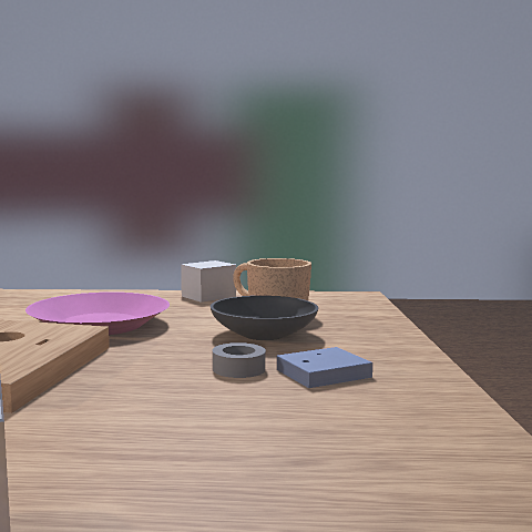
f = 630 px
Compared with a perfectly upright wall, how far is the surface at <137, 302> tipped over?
57 degrees
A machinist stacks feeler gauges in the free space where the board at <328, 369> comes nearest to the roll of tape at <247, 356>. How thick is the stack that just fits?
1.1 centimetres
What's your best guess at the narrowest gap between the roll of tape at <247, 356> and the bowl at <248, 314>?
4.5 centimetres
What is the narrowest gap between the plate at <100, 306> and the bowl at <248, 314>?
5.8 centimetres
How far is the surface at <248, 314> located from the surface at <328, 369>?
22.3 centimetres
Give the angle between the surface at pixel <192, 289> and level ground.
90 degrees
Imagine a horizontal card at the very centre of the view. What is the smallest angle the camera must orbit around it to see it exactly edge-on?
9 degrees
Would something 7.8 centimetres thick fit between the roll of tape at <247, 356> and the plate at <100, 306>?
Yes
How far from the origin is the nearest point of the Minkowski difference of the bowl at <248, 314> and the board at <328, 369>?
5.9 centimetres
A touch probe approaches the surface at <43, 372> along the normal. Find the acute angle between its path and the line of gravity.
89 degrees
